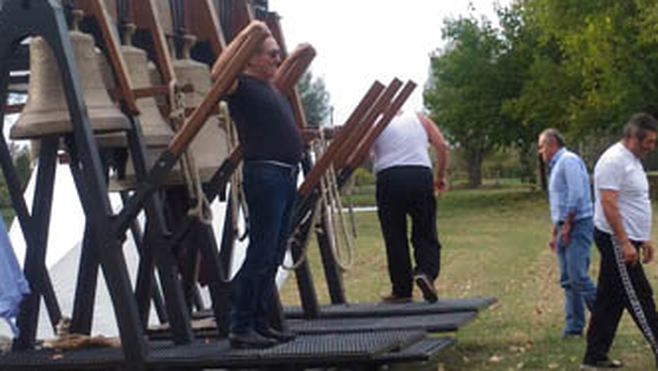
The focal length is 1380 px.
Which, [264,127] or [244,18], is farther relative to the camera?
[244,18]

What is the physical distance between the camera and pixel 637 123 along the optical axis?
30.2ft

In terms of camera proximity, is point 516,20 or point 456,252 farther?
point 516,20

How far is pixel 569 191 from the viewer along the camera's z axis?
11.3 meters

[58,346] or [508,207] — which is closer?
[58,346]

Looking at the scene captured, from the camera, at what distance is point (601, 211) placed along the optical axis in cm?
922

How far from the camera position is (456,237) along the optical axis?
103 ft

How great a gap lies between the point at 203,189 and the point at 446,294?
9.12 m

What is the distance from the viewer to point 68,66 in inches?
308

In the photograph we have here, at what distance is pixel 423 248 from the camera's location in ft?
38.2

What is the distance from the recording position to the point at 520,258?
2320 cm

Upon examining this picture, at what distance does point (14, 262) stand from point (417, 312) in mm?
3570

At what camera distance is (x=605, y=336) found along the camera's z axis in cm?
946

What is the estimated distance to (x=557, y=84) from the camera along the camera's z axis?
4747 cm

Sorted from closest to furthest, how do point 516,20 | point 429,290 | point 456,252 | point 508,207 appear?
point 429,290
point 456,252
point 508,207
point 516,20

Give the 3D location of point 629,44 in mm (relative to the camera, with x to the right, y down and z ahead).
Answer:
(9869, -4626, 45214)

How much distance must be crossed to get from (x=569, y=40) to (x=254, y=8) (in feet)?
117

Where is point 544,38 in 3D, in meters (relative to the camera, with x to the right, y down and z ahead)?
(7.56, -5.16, 48.44)

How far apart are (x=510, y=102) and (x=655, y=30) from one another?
7.09 metres

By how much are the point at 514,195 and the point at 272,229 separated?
4251 cm

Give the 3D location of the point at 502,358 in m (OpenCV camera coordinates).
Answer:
(1.31, 1.30, 10.37)

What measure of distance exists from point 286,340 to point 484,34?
44900 mm

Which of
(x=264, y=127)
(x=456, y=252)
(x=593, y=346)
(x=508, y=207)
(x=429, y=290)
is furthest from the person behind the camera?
(x=508, y=207)
